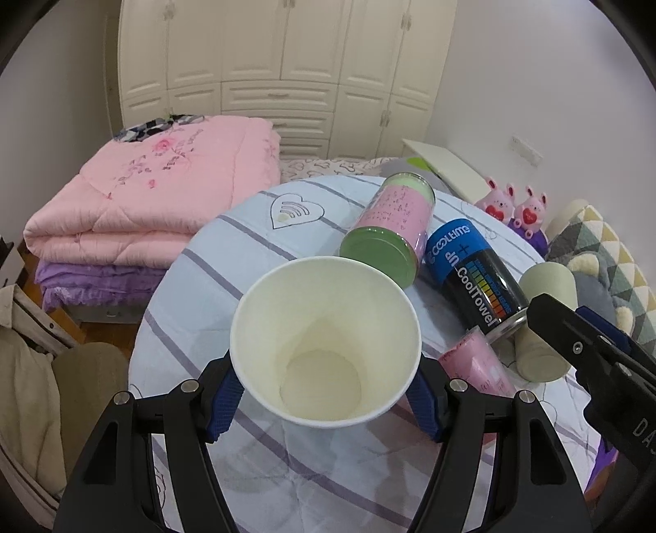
Pixel [421, 284] and pixel [327, 381]: which is further from the camera?
Pixel [421, 284]
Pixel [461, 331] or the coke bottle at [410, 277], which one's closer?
Not in the image
Let me check the distance from the folded pink quilt at [164, 197] to pixel [500, 244]. Answer in centimeters.
72.8 cm
Point to any cup, then give the depth in centimeters.
[326, 340], 14.5 cm
